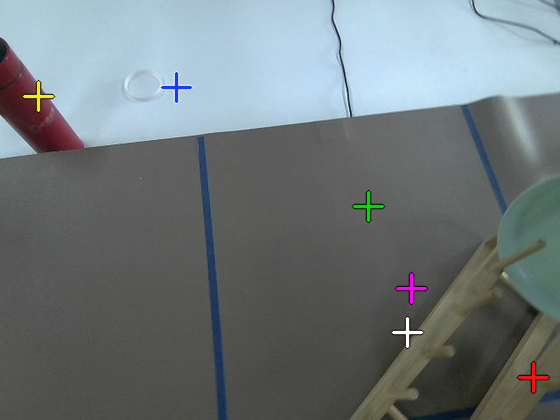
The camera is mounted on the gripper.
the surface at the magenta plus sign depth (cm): 51.6
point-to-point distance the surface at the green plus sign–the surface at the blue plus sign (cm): 39.4
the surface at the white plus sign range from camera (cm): 49.4
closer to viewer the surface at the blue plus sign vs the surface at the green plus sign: surface at the green plus sign
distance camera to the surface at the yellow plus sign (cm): 53.2
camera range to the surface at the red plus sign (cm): 41.0
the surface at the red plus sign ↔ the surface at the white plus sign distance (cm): 13.4
